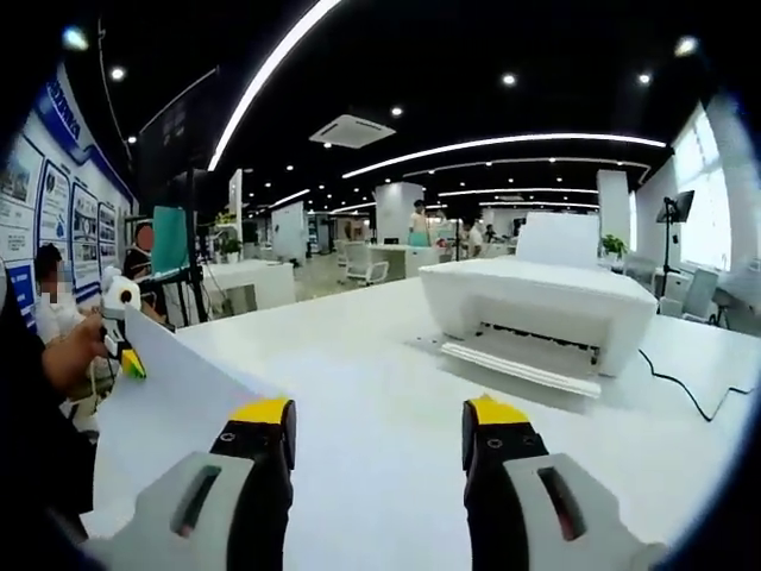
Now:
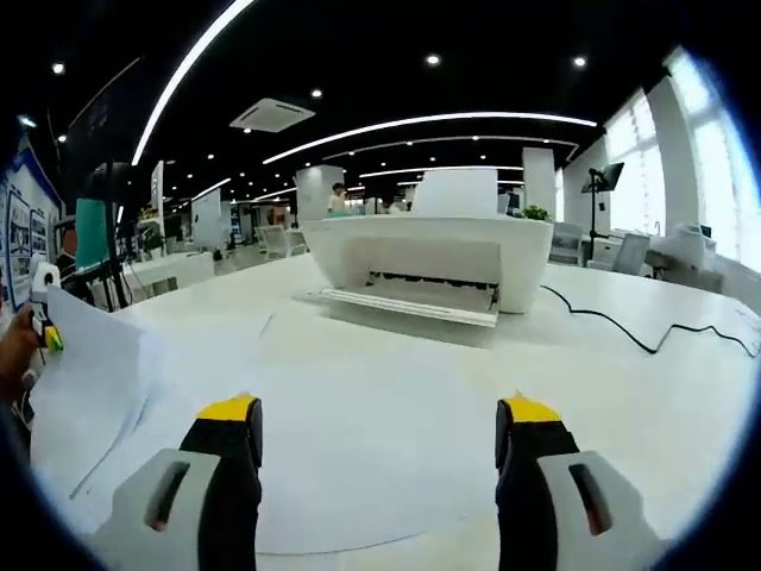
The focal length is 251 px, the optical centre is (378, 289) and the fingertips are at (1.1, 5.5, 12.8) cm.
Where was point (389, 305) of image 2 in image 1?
[505, 367]
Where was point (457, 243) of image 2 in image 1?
[573, 310]
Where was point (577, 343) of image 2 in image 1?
[655, 410]
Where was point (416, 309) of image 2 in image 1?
[532, 375]
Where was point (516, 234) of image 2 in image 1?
[628, 310]
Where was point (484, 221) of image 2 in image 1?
[598, 293]
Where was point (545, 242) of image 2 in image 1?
[648, 314]
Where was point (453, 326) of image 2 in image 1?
[562, 393]
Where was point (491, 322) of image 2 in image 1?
[596, 394]
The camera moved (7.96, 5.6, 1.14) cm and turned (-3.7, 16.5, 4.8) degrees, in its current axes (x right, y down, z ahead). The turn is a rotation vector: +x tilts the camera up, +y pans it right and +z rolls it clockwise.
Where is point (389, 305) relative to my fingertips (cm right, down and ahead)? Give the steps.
Same point in image 1: (505, 367)
Lens distortion: too large to triangulate
Depth by eye ≈ 33.6 cm
Right of the camera = (x − centre x) × depth / focal length = (389 − 378) × 33.6 / 251 = 1.5 cm
Down from the camera = (y − centre y) × depth / focal length = (305 − 289) × 33.6 / 251 = 2.1 cm
Offset = (right, down, depth) − fingertips = (1.5, 2.1, 33.6) − (1.1, 5.5, 12.8) = (0.4, -3.4, 20.8) cm
Between the fingers? no
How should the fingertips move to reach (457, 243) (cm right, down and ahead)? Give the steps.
Same point in image 1: (573, 310)
Lens distortion: too large to triangulate
Depth by eye ≈ 34.3 cm
Right of the camera ≈ 11.2 cm
Down from the camera ≈ -6.6 cm
Offset = (right, down, depth) − fingertips = (11.2, -6.6, 34.3) − (1.1, 5.5, 12.8) = (10.1, -12.1, 21.5) cm
Between the fingers? no
